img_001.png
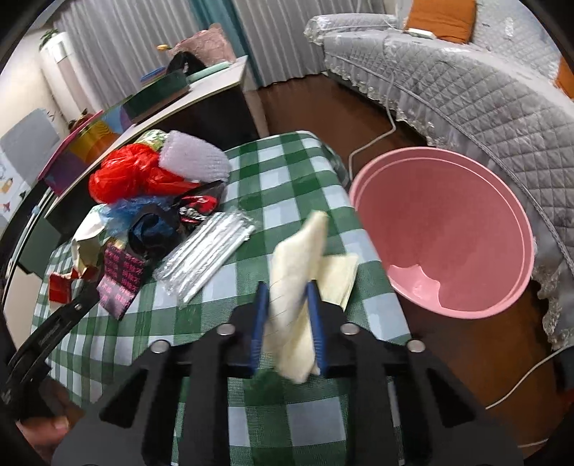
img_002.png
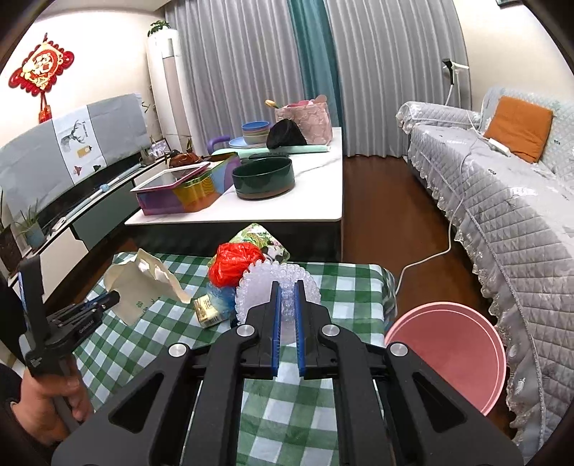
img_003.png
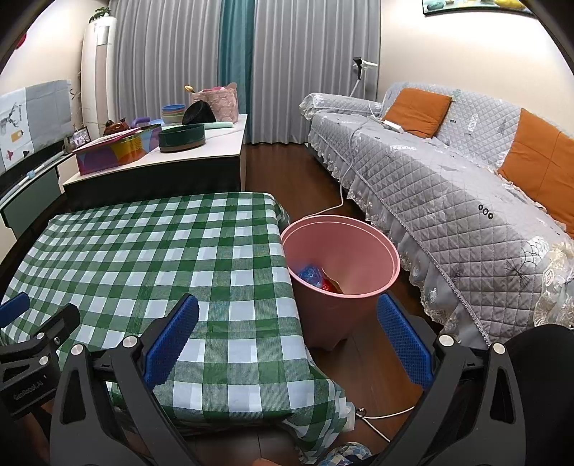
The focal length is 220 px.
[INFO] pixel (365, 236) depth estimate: 19.8 inches.
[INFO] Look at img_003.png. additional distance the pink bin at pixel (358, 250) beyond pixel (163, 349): 18.1 inches.
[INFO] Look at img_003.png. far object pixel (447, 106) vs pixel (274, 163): Pixel (274, 163).
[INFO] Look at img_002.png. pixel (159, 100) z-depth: 61.7 inches.
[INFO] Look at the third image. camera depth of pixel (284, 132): 87.1 inches.
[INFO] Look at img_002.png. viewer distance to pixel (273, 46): 60.3 inches.
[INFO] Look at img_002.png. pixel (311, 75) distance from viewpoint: 64.5 inches.
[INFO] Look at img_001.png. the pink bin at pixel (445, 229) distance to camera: 12.8 inches.
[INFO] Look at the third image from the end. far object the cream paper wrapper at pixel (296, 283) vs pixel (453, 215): Pixel (453, 215).
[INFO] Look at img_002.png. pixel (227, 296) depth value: 12.2 inches.
